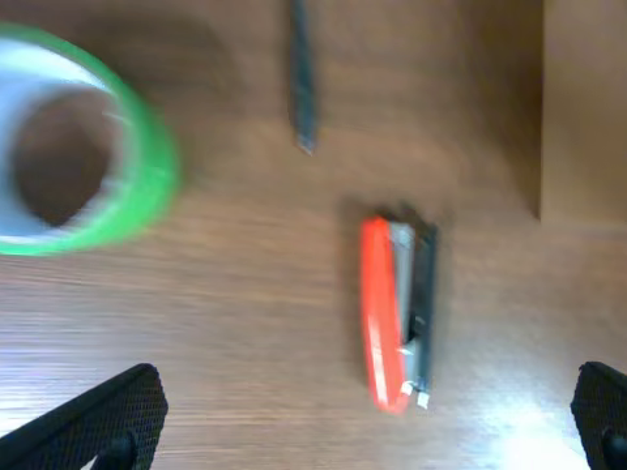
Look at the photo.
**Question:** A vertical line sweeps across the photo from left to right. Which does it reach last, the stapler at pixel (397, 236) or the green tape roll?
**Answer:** the stapler

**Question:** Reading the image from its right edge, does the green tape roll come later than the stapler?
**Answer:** yes

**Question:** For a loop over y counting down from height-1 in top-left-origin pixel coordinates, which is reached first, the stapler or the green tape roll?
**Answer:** the stapler

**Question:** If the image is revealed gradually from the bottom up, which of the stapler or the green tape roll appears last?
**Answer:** the green tape roll

